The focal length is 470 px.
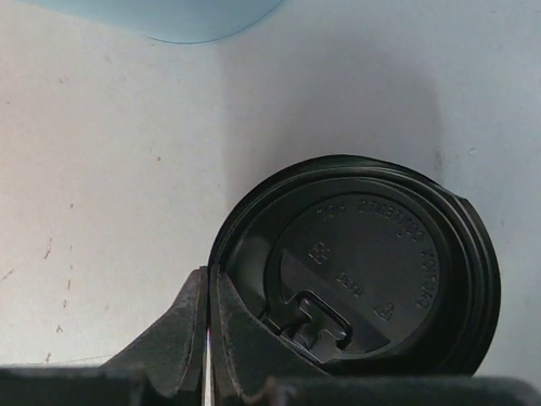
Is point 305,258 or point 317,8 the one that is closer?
point 305,258

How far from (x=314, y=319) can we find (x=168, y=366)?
84 mm

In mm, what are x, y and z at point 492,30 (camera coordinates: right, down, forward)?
(74, -57, 169)

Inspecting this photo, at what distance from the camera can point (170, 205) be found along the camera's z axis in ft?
0.653

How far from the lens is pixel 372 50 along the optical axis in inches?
6.89

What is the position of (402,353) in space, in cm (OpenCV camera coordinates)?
(4.1, 4.7, 15.0)

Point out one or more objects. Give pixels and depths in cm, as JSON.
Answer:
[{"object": "takeout coffee", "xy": [356, 264], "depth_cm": 15.0}]

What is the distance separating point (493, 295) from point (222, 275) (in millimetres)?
81

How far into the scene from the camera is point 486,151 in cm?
17.7

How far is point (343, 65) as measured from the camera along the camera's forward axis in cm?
17.7

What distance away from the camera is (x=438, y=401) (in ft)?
0.109

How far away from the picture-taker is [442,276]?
148 millimetres

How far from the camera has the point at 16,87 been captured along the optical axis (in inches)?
7.76

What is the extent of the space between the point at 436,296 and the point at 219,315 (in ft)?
0.255

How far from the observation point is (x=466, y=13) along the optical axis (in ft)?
0.554

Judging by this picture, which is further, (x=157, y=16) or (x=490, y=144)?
(x=490, y=144)

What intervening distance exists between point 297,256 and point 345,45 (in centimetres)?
8.0

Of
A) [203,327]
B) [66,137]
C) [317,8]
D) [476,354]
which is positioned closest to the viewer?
[203,327]
